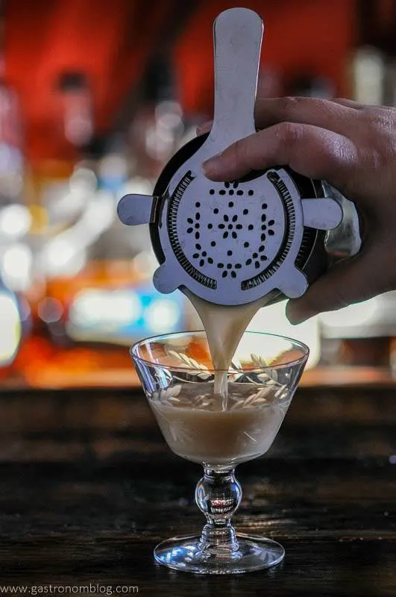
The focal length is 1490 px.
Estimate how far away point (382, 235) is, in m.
0.776
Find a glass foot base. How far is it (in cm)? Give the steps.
Location: (222, 560)
Endpoints: (155, 555), (283, 555)
Span in the image = 283 - 155 = 128 px
Real span ≈ 6.7 cm
Depth = focal length · real span / span in the image = 1490 · 6.7 / 128 = 78.0 cm
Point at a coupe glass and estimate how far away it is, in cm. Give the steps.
Location: (220, 434)
Endpoints: (204, 333), (218, 573)
Span in the image = √((218 - 204)² + (573 - 333)²) = 240 px
Real span ≈ 12.6 cm
Depth = focal length · real span / span in the image = 1490 · 12.6 / 240 = 78.2 cm
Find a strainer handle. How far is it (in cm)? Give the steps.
Location: (235, 75)
Endpoints: (227, 145), (241, 8)
Span in the image = √((241 - 227)² + (145 - 8)²) = 138 px
Real span ≈ 7.0 cm
Depth = focal length · real span / span in the image = 1490 · 7.0 / 138 = 75.6 cm
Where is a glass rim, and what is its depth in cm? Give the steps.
Location: (218, 370)
Endpoints: (129, 351), (308, 355)
Span in the image = √((308 - 129)² + (355 - 351)²) = 179 px
Real span ≈ 9.6 cm
Depth = focal length · real span / span in the image = 1490 · 9.6 / 179 = 79.9 cm
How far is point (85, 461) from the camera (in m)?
0.954
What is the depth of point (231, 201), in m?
0.751
